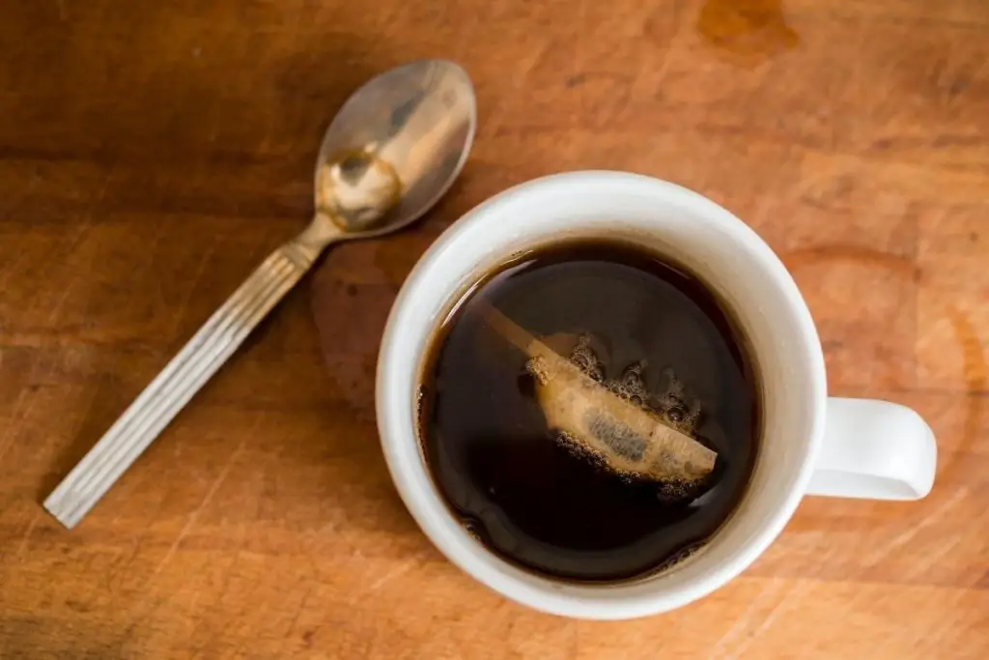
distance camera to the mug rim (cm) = 29
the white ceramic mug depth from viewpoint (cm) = 30
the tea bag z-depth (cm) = 32
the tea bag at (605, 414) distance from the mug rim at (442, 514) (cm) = 5
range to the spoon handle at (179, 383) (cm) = 33
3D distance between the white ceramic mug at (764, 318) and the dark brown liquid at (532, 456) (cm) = 6
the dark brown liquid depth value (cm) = 33
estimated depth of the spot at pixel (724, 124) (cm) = 35
